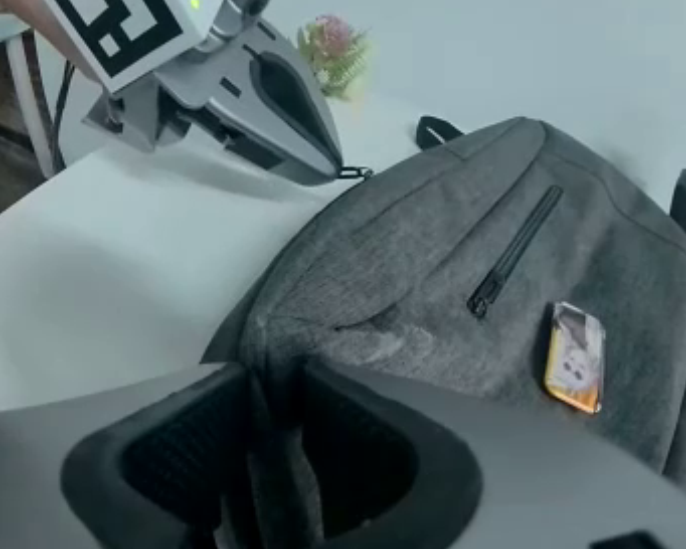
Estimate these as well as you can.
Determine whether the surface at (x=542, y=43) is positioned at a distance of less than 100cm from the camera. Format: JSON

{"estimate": true}

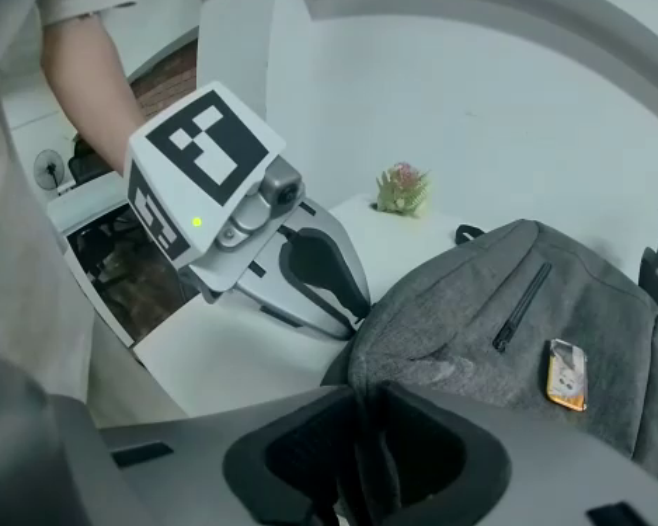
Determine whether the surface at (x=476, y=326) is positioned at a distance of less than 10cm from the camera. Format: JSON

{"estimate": false}

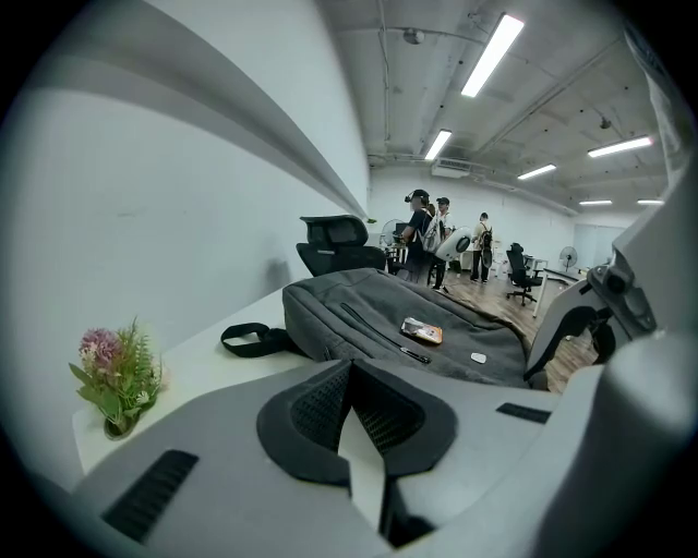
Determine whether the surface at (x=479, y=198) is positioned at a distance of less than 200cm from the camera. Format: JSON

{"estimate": false}

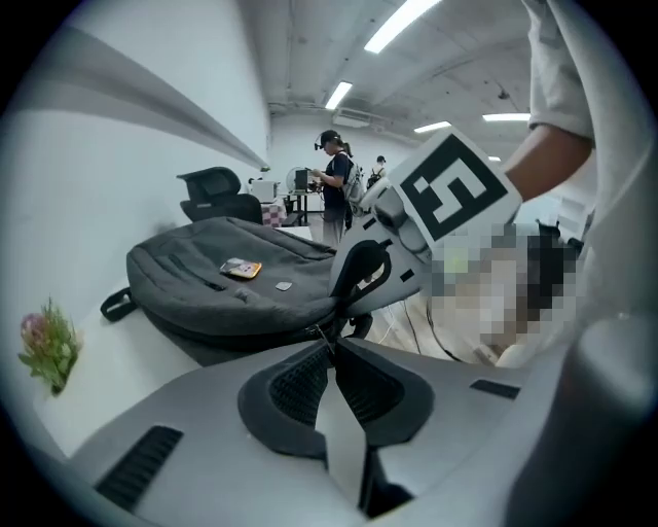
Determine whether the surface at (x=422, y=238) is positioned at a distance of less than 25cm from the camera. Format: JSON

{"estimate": true}

